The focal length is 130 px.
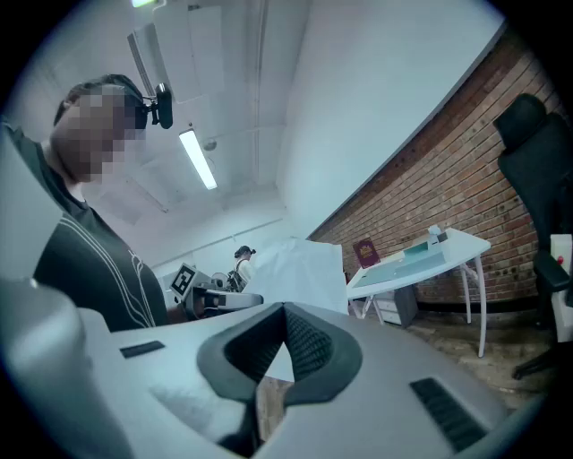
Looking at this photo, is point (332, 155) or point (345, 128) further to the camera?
point (332, 155)

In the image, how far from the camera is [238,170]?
98.80 inches

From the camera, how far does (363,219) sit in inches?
55.76

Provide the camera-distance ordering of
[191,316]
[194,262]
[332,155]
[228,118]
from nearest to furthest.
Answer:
[191,316] < [332,155] < [228,118] < [194,262]

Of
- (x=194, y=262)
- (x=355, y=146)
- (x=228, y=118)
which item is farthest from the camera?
(x=194, y=262)

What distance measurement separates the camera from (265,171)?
2.823 metres

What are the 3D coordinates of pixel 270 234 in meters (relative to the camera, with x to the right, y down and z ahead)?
(-0.359, 0.096, 2.988)

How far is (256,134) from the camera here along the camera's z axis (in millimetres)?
1920

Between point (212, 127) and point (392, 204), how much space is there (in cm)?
240.8

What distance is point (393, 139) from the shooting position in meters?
0.708

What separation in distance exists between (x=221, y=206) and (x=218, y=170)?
3.055 feet

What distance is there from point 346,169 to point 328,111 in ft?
2.164

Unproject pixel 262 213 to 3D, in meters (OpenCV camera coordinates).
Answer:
(-0.565, -0.381, 3.113)

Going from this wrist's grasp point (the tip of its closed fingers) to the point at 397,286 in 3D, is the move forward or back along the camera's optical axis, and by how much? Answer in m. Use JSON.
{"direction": "forward", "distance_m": 0.361}

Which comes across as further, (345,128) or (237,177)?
(237,177)

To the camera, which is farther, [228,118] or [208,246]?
[208,246]

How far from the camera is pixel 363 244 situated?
1002mm

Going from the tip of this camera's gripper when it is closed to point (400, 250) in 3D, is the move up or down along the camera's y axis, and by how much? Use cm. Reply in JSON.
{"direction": "down", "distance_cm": 14.3}

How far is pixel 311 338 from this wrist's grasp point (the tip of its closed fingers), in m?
0.045

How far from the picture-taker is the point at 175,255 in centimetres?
246.3

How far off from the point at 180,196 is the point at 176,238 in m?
0.936

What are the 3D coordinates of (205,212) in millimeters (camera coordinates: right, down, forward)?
(-1905, -424, 2874)

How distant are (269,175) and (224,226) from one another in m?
1.561

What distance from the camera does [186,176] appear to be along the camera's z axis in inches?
84.60

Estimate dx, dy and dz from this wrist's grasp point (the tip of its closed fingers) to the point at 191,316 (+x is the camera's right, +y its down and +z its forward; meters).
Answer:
(-0.166, 0.103, 0.082)

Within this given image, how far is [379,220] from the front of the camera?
1230 millimetres

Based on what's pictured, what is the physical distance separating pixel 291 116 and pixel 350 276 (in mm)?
2606
